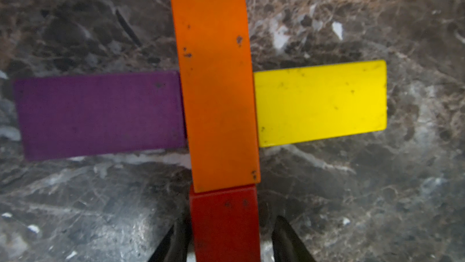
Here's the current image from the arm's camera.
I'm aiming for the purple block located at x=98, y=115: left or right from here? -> Left
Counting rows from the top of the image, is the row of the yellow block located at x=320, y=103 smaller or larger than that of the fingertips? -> Smaller
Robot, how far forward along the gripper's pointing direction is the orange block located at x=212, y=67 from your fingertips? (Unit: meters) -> 0.014m
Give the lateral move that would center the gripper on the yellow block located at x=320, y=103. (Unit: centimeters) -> 4.0cm right
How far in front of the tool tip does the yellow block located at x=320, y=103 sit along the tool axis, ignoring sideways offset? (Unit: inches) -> 0.6in
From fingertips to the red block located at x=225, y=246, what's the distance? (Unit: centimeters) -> 1.2cm
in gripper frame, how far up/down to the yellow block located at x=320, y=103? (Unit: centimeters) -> 5.4cm up
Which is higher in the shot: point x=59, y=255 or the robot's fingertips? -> The robot's fingertips
